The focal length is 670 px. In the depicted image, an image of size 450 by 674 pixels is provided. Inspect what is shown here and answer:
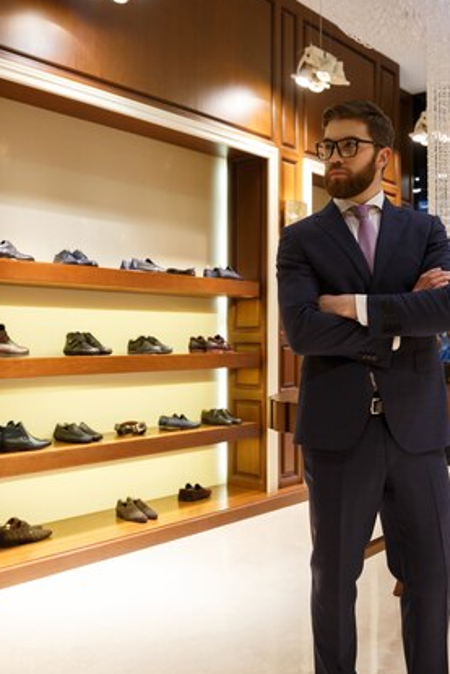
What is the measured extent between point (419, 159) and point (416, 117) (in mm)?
437

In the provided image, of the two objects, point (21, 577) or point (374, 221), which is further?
point (21, 577)

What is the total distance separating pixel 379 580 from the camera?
3.10m

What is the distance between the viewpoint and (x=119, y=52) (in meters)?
3.88

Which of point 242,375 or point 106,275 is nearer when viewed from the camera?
point 106,275

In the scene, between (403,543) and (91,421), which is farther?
(91,421)

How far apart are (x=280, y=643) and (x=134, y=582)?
983mm

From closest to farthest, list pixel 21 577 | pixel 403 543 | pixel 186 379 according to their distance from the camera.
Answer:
pixel 403 543
pixel 21 577
pixel 186 379

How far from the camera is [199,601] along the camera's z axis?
294 cm

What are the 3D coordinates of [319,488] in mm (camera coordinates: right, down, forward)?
(240, 384, 1697)

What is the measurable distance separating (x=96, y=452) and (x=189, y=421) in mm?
857

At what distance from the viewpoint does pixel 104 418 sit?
4.35m

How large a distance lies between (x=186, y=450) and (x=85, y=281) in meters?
1.63

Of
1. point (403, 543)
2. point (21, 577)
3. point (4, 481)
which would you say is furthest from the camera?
point (4, 481)

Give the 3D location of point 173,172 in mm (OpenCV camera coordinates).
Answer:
(-365, -1158, 4768)

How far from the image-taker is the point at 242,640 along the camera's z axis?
8.22ft

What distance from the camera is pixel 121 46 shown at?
3893mm

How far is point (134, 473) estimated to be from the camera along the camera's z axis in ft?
14.8

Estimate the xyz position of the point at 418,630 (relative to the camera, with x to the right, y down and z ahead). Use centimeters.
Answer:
(50, 76, 170)

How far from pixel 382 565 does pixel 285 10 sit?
3994 mm

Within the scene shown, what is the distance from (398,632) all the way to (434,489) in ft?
3.73

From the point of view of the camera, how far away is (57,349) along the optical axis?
4105 millimetres

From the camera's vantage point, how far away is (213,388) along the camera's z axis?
16.5 ft
